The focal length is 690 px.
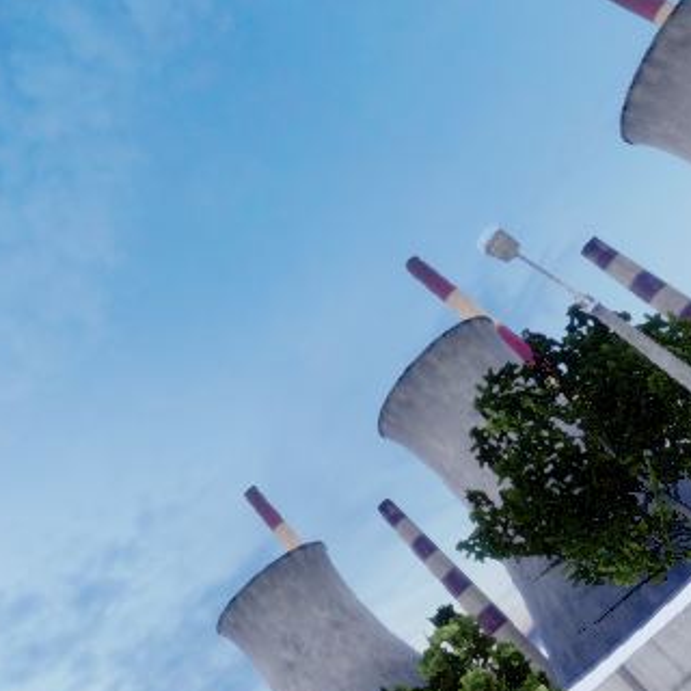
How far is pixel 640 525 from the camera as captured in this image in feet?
56.3

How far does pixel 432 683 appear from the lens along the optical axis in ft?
67.0

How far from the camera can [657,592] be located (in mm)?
74387

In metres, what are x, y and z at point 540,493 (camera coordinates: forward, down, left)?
(14.82, 3.31, -4.21)

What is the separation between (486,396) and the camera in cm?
1802

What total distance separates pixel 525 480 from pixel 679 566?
7158 cm

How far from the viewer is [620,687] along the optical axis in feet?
44.9

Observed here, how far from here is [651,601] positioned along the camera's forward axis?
244 ft

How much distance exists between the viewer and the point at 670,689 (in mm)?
13225

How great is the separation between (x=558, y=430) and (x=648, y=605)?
68.3 meters

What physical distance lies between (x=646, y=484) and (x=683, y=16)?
8479 centimetres

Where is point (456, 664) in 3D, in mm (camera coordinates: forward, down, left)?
(20591, 9993, -3437)

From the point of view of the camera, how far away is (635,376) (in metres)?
18.1

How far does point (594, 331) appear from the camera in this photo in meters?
18.2

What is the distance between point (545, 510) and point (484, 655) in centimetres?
821

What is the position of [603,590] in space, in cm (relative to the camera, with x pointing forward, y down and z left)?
(7844, 2893, -2980)
